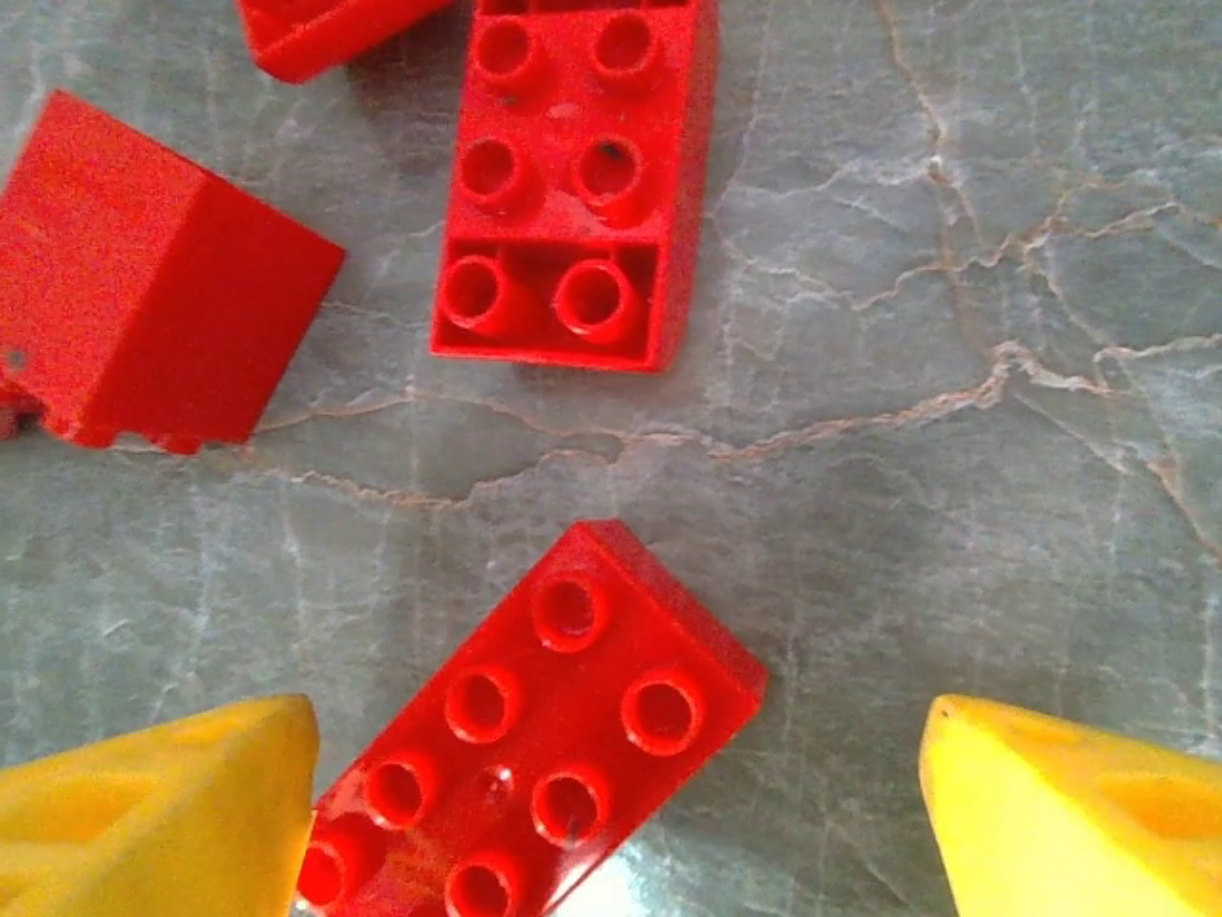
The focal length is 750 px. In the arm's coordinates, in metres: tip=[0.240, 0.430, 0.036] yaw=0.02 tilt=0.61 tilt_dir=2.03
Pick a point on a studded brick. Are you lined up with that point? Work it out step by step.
Studded brick: at (535, 746)
Spot straight below the gripper: (621, 733)
Gap right in the picture ≈ -0.010 m
Gap up in the picture ≈ -0.001 m
Picture right, in the arm's axes = (cos(yaw), sin(yaw)) = (cos(0.02), sin(0.02)) = (1.000, 0.020)
Picture up, in the arm's axes = (-sin(yaw), cos(yaw)) = (-0.020, 1.000)
Move = gap right · picture right + gap up · picture up = -0.010 · (1.000, 0.020) + (-0.001) · (-0.020, 1.000) = (-0.010, -0.001) m
Goal = tip + move = (0.240, 0.430) + (-0.010, -0.001) = (0.230, 0.429) m
Distance to move = √((-0.010)² + (-0.001)²) = 0.010 m
Lined up (within 0.02 m)? 0.010 < 0.02, so yes
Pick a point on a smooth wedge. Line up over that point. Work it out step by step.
Smooth wedge: at (153, 277)
Spot straight below the gripper: (621, 733)
Gap right in the picture ≈ -0.059 m
Gap up in the picture ≈ 0.059 m
Picture right, in the arm's axes = (cos(yaw), sin(yaw)) = (cos(0.02), sin(0.02)) = (1.000, 0.020)
Picture up, in the arm's axes = (-sin(yaw), cos(yaw)) = (-0.020, 1.000)
Move = gap right · picture right + gap up · picture up = -0.059 · (1.000, 0.020) + 0.059 · (-0.020, 1.000) = (-0.060, 0.058) m
Goal = tip + move = (0.240, 0.430) + (-0.060, 0.058) = (0.180, 0.488) m
Distance to move = √((-0.060)² + 0.058²) = 0.083 m
Lined up already (within 0.02 m)? 0.083 ≥ 0.02, so no
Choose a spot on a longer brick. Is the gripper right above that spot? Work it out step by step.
Longer brick: at (573, 172)
Spot straight below the gripper: (621, 733)
Gap right in the picture ≈ -0.004 m
Gap up in the picture ≈ 0.070 m
Picture right, in the arm's axes = (cos(yaw), sin(yaw)) = (cos(0.02), sin(0.02)) = (1.000, 0.020)
Picture up, in the arm's axes = (-sin(yaw), cos(yaw)) = (-0.020, 1.000)
Move = gap right · picture right + gap up · picture up = -0.004 · (1.000, 0.020) + 0.070 · (-0.020, 1.000) = (-0.005, 0.070) m
Goal = tip + move = (0.240, 0.430) + (-0.005, 0.070) = (0.235, 0.500) m
Distance to move = √((-0.005)² + 0.070²) = 0.070 m
Lined up (within 0.02 m)? 0.070 ≥ 0.02, so no
